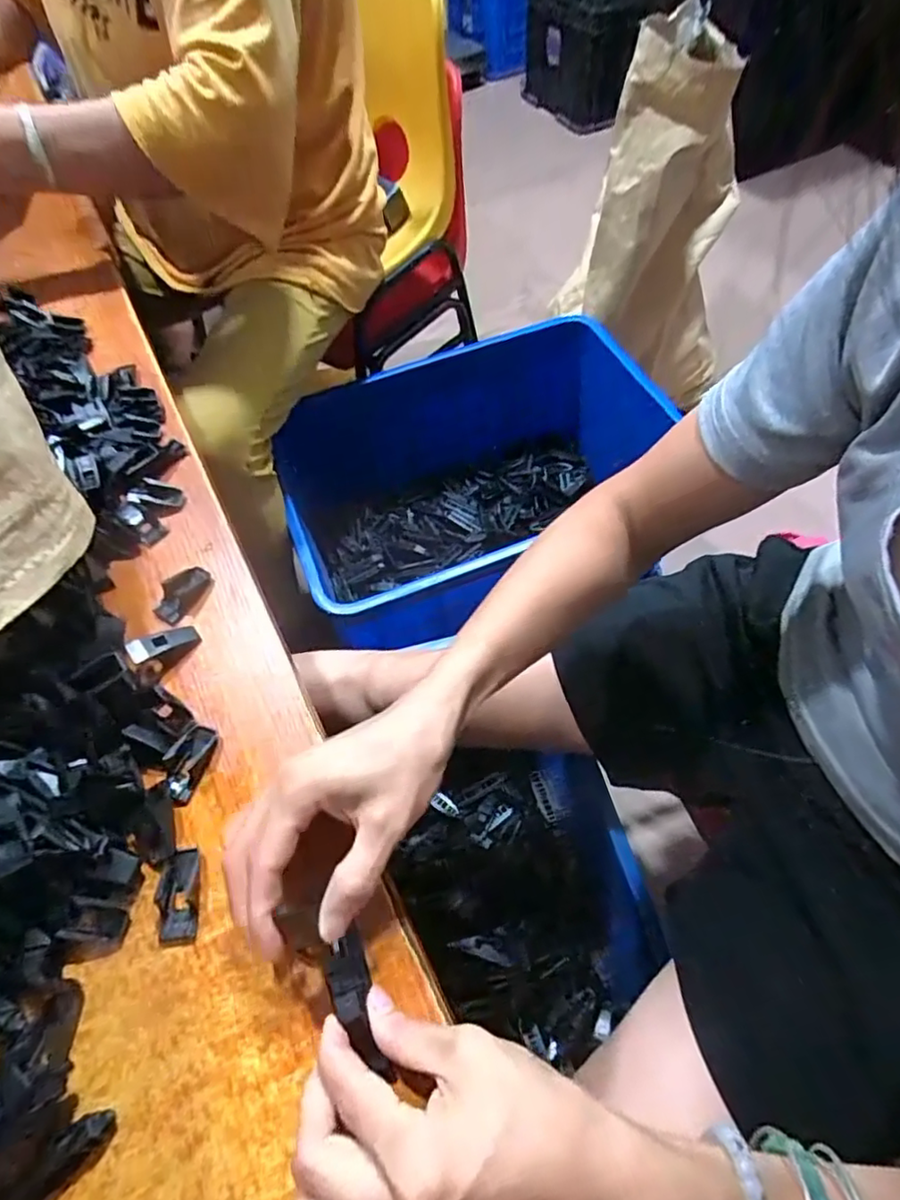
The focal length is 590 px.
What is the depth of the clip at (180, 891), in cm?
30.3
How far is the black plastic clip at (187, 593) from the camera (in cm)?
39.7
